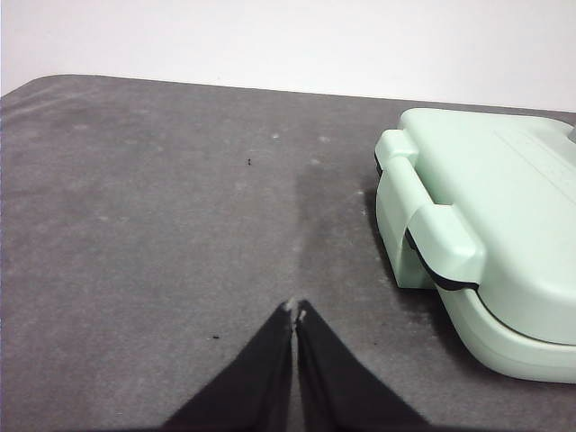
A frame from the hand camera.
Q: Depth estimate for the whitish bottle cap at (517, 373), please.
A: Not in this picture.
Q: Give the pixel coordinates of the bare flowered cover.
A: Not in the image.
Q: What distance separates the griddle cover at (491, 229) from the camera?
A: 225 millimetres.
